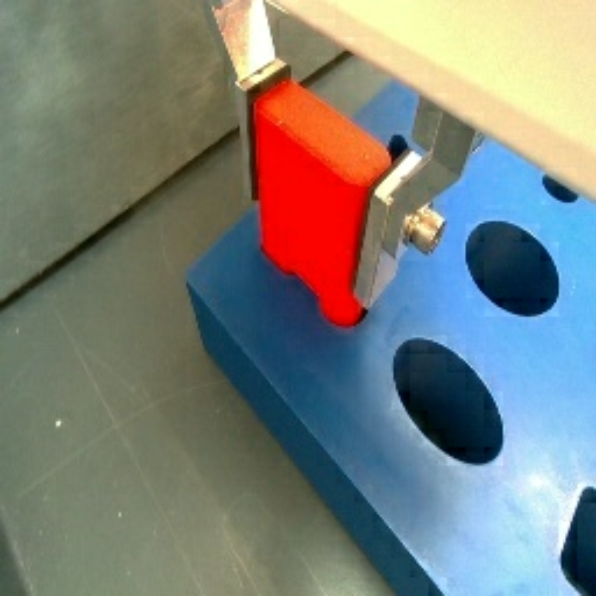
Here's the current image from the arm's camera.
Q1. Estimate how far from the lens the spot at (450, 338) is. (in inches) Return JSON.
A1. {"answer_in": 6.0}

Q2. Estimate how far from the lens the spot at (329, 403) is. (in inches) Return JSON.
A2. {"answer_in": 5.6}

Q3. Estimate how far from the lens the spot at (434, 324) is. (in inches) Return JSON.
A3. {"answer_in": 6.1}

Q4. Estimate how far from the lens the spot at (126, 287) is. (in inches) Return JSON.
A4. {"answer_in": 8.8}

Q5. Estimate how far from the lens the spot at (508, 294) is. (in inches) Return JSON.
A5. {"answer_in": 8.1}

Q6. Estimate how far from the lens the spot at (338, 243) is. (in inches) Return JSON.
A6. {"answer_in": 5.1}

